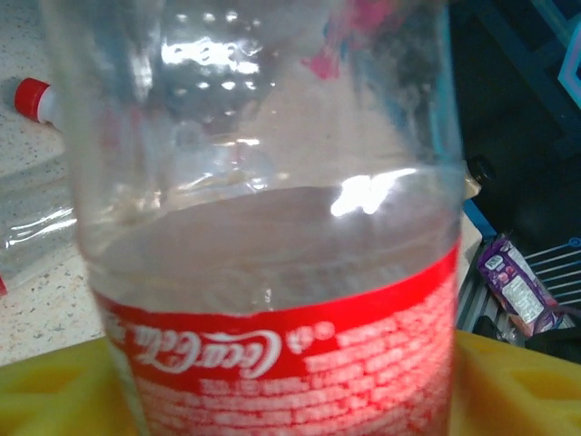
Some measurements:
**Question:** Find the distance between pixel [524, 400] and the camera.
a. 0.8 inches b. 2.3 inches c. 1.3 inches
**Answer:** b

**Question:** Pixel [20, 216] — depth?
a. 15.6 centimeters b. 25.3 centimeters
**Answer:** b

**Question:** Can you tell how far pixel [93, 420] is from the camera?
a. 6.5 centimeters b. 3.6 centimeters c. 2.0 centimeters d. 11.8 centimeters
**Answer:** a

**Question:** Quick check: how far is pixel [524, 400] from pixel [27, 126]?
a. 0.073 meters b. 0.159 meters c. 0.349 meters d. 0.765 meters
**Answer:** c

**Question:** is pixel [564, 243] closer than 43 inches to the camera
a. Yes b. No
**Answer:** a

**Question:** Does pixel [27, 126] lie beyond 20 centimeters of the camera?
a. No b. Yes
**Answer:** b

